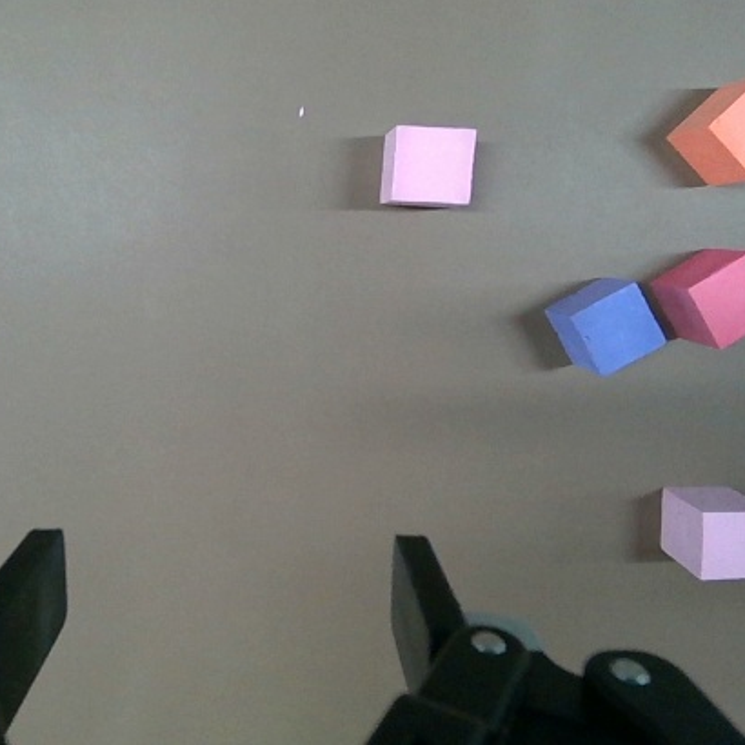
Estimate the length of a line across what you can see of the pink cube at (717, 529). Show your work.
Actual span ≈ 8.1 cm
Edges: (717, 487), (717, 578)
Apparent span = 578 - 487 = 91 px
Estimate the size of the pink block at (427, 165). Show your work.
Actual span ≈ 6.8 cm
Edges: (384, 163), (471, 169)
Apparent span = √((471 - 384)² + (169 - 163)²) = 87 px
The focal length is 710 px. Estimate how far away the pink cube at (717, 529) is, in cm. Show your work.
Distance = focal length · actual span / apparent span = 710 · 8.1 / 91 = 63.2 cm
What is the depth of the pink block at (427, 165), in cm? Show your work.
Distance = focal length · actual span / apparent span = 710 · 6.8 / 87 = 55.5 cm
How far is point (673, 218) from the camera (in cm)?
62.2
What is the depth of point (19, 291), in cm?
62.3
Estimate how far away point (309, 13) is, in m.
0.600
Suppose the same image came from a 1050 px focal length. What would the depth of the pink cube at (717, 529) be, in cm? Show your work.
Distance = focal length · actual span / apparent span = 1050 · 8.1 / 91 = 93.5 cm
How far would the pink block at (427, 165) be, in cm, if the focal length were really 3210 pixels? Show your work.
Distance = focal length · actual span / apparent span = 3210 · 6.8 / 87 = 250.9 cm
